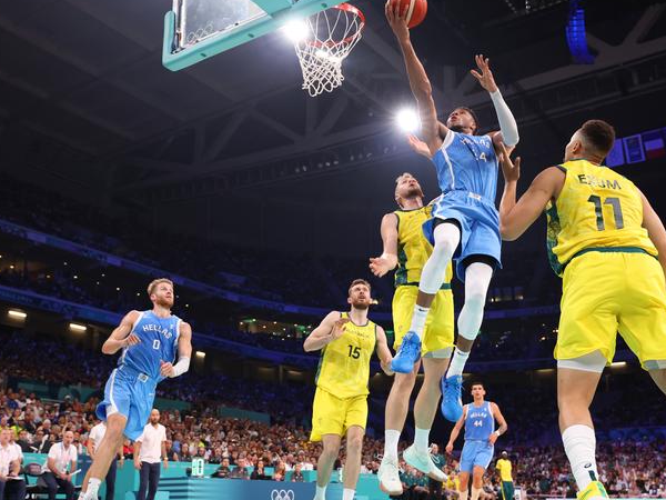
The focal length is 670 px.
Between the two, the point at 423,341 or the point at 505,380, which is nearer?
the point at 423,341

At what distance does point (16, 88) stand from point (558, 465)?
29.0 metres

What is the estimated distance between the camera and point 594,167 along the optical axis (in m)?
4.17

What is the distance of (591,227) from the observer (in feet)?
12.8

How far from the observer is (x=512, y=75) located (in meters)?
23.7

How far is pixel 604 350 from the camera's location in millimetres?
3635

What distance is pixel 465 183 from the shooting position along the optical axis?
5294 mm

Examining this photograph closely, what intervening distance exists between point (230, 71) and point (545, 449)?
23556 millimetres

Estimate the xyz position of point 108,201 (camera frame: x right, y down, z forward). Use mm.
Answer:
(-12094, -2589, 36915)

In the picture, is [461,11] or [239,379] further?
[239,379]

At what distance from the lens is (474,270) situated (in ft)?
16.7

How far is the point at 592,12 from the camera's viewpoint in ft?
61.8

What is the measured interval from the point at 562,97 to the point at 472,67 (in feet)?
20.7

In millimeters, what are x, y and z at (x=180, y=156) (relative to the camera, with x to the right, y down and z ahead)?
(-7760, -4771, 34811)

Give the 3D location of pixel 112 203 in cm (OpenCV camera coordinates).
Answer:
(-1205, -251, 3751)

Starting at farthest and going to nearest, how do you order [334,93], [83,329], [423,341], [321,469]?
[83,329]
[334,93]
[321,469]
[423,341]

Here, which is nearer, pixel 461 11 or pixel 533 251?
pixel 461 11

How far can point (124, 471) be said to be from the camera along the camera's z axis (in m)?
14.1

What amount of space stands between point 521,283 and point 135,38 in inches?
1049

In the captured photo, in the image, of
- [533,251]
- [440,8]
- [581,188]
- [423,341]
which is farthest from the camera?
[533,251]

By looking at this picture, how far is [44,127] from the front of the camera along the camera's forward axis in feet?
106

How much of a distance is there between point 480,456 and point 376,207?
30976mm

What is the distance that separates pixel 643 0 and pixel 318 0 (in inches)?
552
